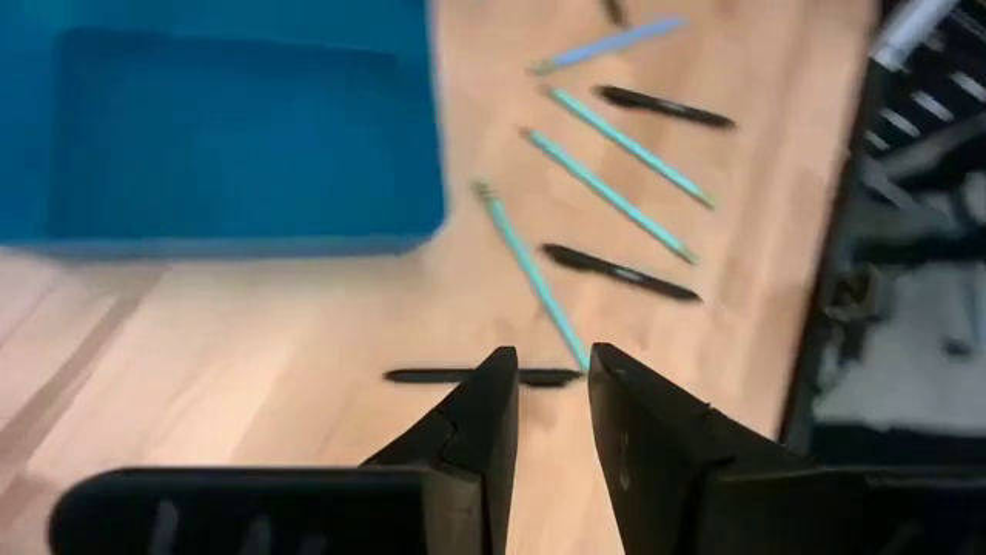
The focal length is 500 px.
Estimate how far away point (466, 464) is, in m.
0.058
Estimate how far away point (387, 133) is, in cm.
38.2
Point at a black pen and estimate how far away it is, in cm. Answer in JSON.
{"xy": [573, 259], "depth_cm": 39.7}
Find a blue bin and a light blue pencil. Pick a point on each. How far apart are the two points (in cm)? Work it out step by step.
Blue bin: at (221, 122), depth: about 34.9 cm
Light blue pencil: at (535, 137), depth: about 41.7 cm
Difference in the image plane: about 22.7 cm
Depth difference = 41.7 - 34.9 = 6.8 cm
Straight-line distance = sqrt(difference in the image plane^2 + depth difference^2) = sqrt(22.7^2 + 6.8^2) = 23.7 cm
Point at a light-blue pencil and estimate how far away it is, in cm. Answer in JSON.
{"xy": [556, 93], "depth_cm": 43.3}
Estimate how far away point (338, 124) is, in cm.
37.2
